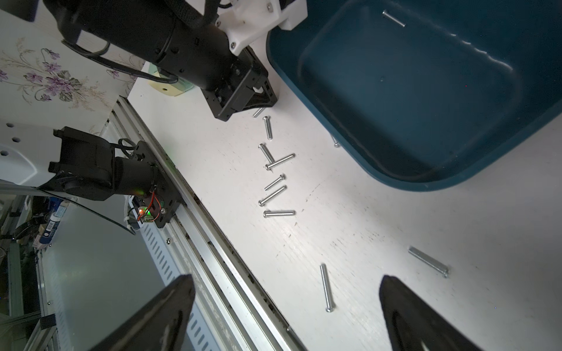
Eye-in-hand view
How far must I push the gripper forward so the fingertips line up with the screw at column 323, row 266? (Unit: centimetres)
=> Roughly 9.4 centimeters.
Could you work out how far sideways the hand has to go to line up with the screw at column 323, row 266? (Unit: centimetres)
=> Right: 4.5 centimeters.
